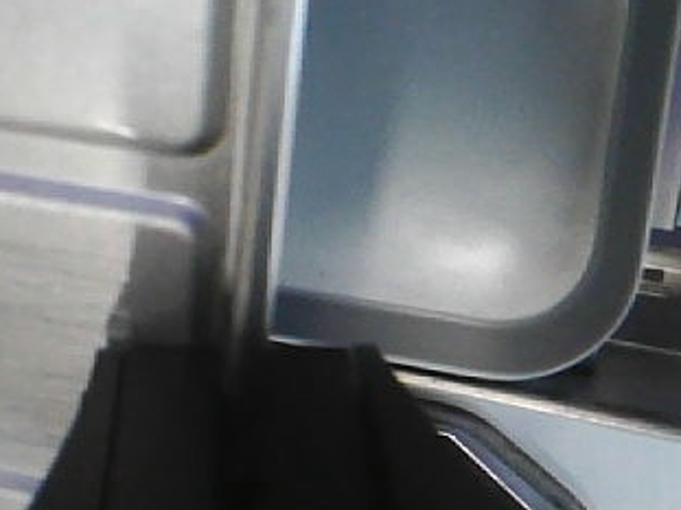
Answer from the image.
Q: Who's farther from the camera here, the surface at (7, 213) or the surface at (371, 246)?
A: the surface at (371, 246)
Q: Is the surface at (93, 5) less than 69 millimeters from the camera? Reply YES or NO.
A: NO
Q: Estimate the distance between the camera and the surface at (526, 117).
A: ~287 millimeters
